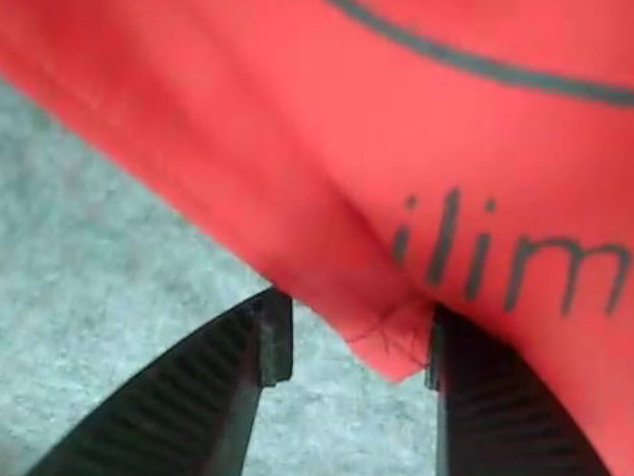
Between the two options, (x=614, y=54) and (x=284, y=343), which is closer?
(x=614, y=54)

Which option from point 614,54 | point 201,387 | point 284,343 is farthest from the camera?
point 284,343

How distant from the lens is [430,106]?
0.280 ft

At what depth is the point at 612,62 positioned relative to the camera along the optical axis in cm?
7.9

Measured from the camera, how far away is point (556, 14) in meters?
0.076

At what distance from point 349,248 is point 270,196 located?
17 mm

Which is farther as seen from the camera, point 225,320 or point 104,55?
point 225,320

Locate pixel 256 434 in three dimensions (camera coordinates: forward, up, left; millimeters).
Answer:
(172, -53, 16)

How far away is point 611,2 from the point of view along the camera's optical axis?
0.074 meters

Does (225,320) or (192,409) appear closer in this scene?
(192,409)

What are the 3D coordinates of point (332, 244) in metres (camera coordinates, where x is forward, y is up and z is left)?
(0.107, -0.001, -0.003)

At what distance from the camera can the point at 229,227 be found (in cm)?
10.6

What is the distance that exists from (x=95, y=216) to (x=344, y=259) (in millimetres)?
49

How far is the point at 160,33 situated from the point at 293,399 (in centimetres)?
10.1

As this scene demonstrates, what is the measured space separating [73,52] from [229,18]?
0.024 meters

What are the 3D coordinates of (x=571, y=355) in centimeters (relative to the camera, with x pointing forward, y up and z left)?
(11.8, -2.2, -4.8)

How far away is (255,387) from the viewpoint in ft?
0.378

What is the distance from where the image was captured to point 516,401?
0.314ft

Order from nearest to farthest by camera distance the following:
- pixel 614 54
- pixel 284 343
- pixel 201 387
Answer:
1. pixel 614 54
2. pixel 201 387
3. pixel 284 343

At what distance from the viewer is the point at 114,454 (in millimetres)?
86

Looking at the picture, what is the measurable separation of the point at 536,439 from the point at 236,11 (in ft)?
0.236

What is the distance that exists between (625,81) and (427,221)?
1.39 inches

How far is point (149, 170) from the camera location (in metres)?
0.100
